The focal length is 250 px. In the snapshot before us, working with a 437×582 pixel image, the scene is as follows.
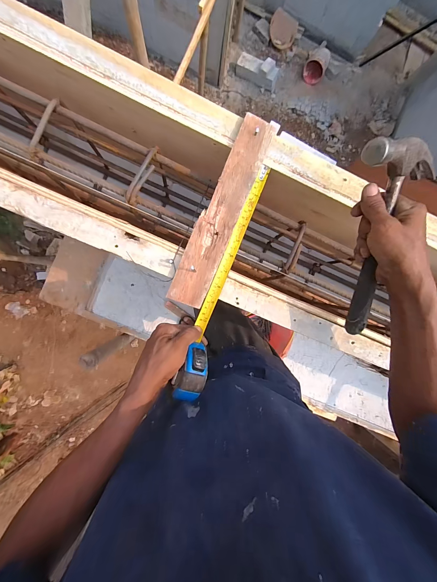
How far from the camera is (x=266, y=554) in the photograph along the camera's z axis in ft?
0.56

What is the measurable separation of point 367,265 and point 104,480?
0.41m

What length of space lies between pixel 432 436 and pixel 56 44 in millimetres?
652

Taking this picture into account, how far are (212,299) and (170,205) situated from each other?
1.187ft

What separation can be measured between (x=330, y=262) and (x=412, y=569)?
1.797 feet

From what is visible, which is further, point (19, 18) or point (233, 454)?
point (19, 18)

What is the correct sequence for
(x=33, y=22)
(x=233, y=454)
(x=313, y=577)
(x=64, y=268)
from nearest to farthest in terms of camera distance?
(x=313, y=577) → (x=233, y=454) → (x=33, y=22) → (x=64, y=268)

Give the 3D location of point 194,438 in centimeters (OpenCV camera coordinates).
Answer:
(-3.1, 19.1, 32.0)

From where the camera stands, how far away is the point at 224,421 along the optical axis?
0.34 metres

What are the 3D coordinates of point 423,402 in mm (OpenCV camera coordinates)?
(236, 129, 287)

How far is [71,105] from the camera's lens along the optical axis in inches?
16.65

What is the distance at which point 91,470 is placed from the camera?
0.28m

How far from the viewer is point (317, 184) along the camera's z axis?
0.39m

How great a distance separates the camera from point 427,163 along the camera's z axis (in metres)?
0.29

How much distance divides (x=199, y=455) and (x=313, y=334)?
0.796 feet

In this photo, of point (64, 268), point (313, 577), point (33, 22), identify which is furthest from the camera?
point (64, 268)

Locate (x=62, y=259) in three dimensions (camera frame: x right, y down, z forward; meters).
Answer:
(-0.763, -0.152, 1.217)

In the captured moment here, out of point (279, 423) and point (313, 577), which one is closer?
point (313, 577)

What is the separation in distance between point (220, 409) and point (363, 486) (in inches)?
7.56

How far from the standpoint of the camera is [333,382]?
134.6 centimetres

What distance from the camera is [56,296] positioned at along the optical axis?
1279mm

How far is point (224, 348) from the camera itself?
0.57 metres

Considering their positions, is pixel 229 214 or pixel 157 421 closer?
pixel 229 214
